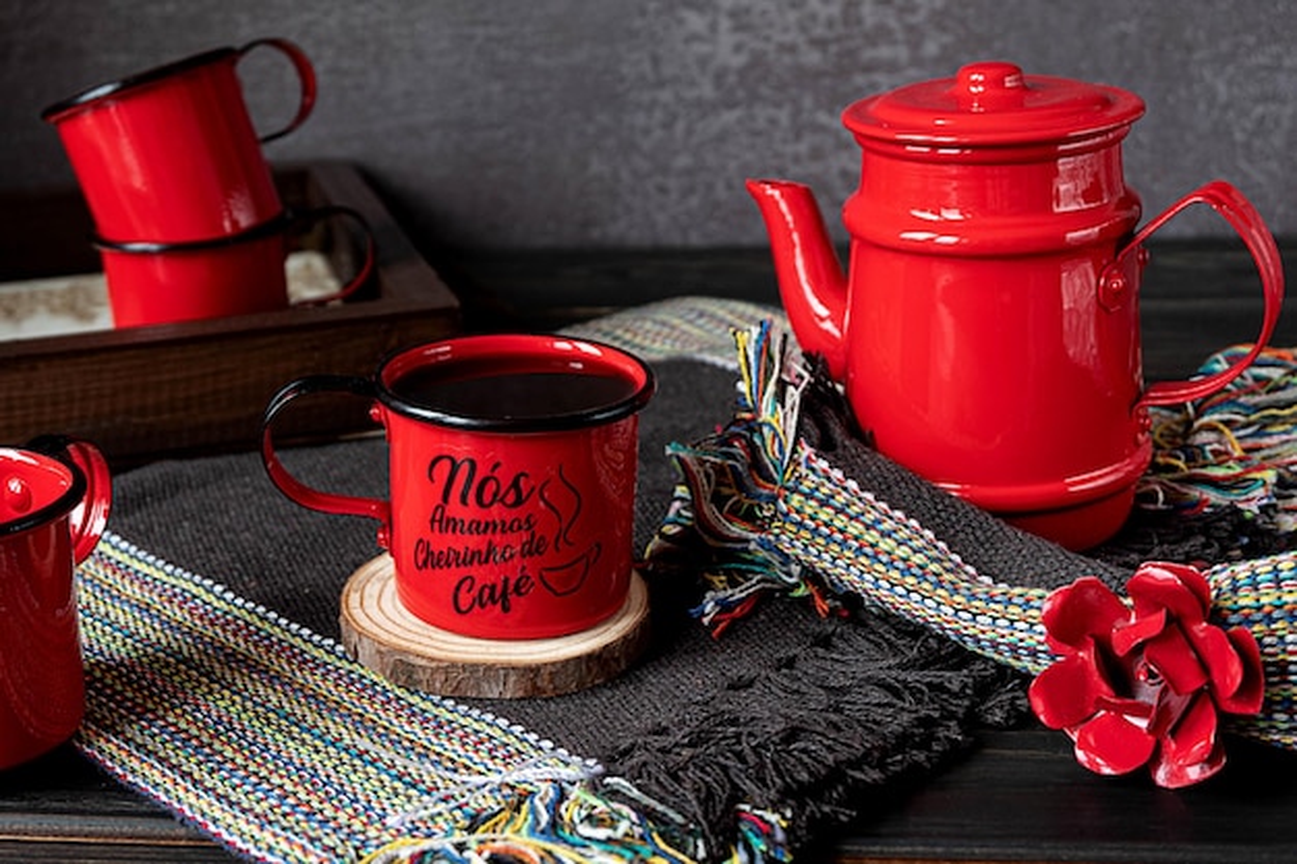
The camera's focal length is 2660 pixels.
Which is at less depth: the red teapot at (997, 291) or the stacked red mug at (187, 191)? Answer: the red teapot
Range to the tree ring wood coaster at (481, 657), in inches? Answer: 33.4 inches
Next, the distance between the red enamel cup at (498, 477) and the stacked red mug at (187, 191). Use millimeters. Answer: 350 millimeters
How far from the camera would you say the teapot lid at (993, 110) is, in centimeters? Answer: 86.9 centimeters
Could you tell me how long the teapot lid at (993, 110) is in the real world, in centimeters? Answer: 9.8 centimeters
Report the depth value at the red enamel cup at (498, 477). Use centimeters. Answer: 83.5 centimeters
